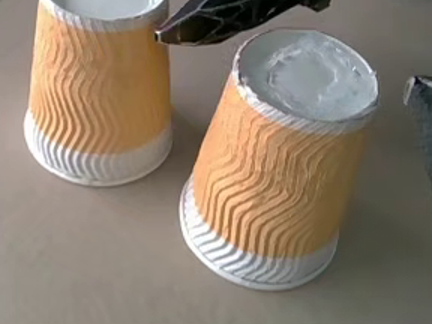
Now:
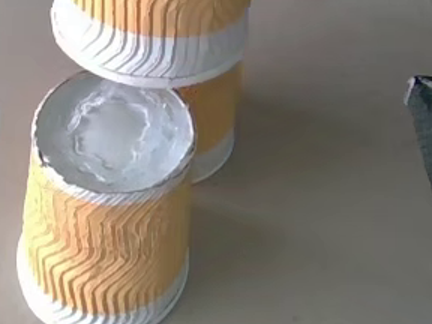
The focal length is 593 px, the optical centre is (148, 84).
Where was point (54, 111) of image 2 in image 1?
[256, 50]
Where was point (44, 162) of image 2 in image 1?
[241, 82]
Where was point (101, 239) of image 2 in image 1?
[274, 164]
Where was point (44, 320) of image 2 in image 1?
[194, 250]
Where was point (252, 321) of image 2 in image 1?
[391, 312]
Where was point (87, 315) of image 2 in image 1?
[237, 250]
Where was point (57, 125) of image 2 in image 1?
[257, 61]
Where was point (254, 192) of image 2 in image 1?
[413, 204]
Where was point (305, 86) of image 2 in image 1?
out of view
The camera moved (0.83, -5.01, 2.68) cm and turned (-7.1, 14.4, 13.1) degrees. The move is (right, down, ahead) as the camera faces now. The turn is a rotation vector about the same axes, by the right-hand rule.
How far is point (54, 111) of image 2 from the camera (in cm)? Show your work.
Same point in image 1: (256, 50)
Lens distortion: small
With the camera's turn undone = (256, 50) rotated by (7.1, -14.4, -13.1) degrees = (88, -30)
Parallax in y = -30 - 111 = -141 px
Pixels from centre = -30 - 84 = -114 px
Depth = (focal length * move down - pixels from centre * move ahead) / parallax = (593 * (-5.01) - (-114) * 2.68) / (-141) = (-2970.93 - (-305.52)) / (-141) = -2665.41 / (-141) = 18.9 cm
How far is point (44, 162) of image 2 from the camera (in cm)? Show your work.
Same point in image 1: (241, 82)
Lens distortion: small
With the camera's turn undone = (241, 82) rotated by (7.1, -14.4, -13.1) degrees = (81, 5)
Parallax in y = 5 - 162 = -157 px
Pixels from centre = 5 - 84 = -79 px
Depth = (focal length * move down - pixels from centre * move ahead) / parallax = (593 * (-5.01) - (-79) * 2.68) / (-157) = (-2970.93 - (-211.72)) / (-157) = -2759.21 / (-157) = 17.6 cm
